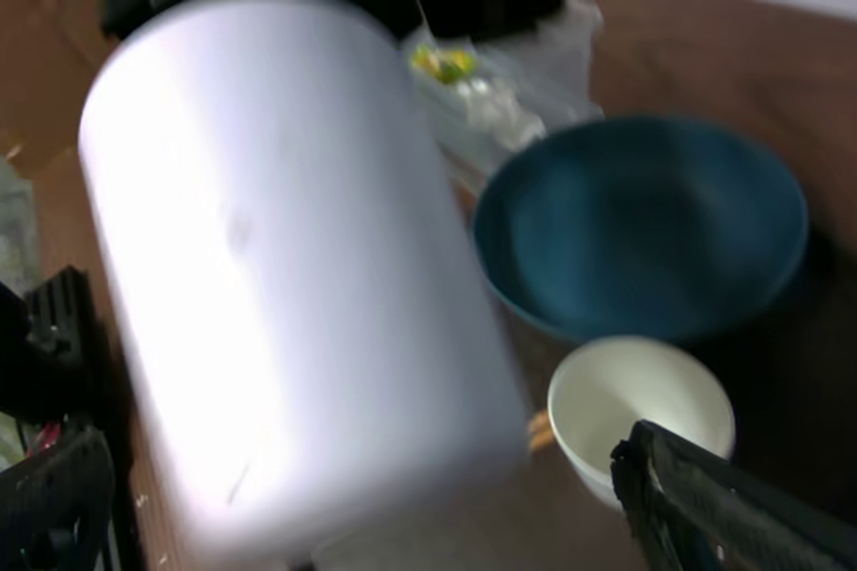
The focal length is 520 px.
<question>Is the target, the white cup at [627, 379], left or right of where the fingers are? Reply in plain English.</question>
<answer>It's right for the white cup.</answer>
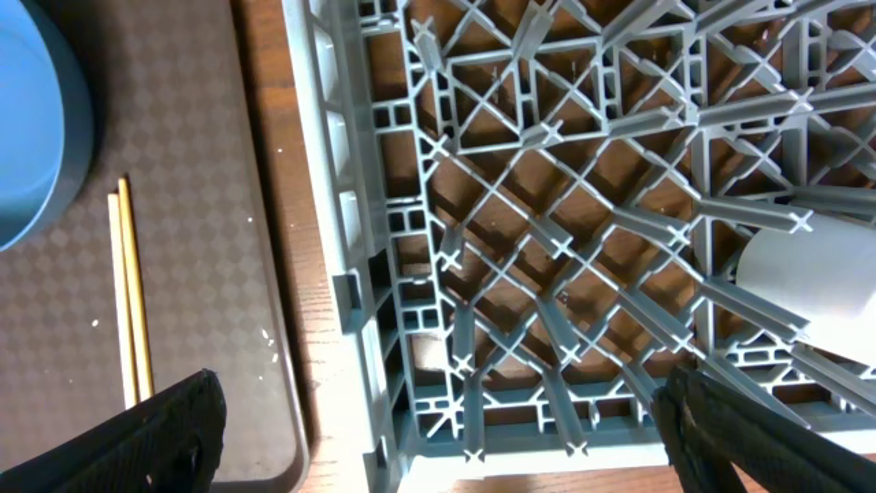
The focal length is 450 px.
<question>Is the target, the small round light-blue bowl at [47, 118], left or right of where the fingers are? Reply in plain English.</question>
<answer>It's left for the small round light-blue bowl.</answer>
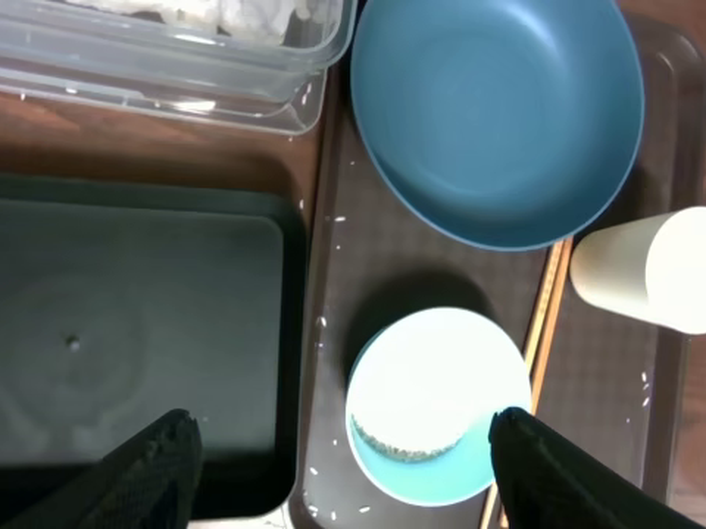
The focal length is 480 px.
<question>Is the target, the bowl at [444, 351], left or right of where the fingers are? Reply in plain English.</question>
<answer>It's right for the bowl at [444, 351].</answer>
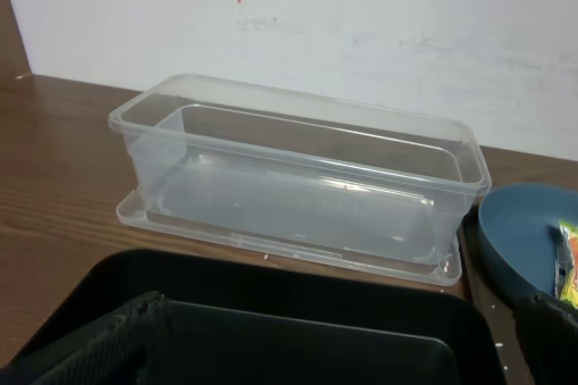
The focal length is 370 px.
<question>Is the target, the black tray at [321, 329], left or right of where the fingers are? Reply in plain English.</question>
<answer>It's left for the black tray at [321, 329].</answer>
